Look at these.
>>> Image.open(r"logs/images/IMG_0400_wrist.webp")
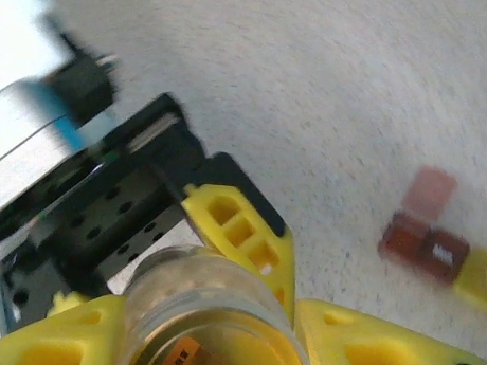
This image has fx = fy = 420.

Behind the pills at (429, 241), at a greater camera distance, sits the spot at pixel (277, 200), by 5.5 cm.
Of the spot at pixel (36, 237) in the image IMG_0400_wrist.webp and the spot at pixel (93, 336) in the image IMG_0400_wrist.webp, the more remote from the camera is the spot at pixel (36, 237) in the image IMG_0400_wrist.webp.
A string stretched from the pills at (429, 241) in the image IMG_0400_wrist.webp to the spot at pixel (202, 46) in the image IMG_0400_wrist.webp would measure 32.2 cm.
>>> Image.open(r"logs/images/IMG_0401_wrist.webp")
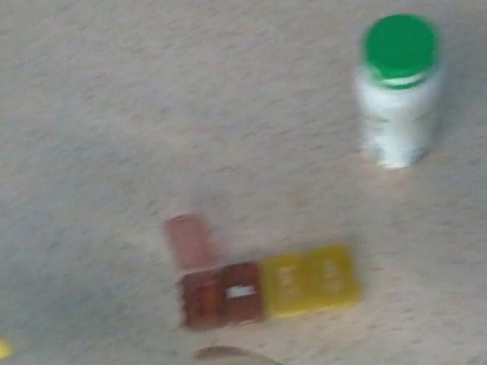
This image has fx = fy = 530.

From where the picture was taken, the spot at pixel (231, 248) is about 38.0 cm away.
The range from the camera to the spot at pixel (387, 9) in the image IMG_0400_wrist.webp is 47.8 cm.
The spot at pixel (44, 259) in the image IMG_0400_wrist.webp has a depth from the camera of 14.9 cm.
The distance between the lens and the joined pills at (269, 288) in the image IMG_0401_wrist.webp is 33.6 cm.
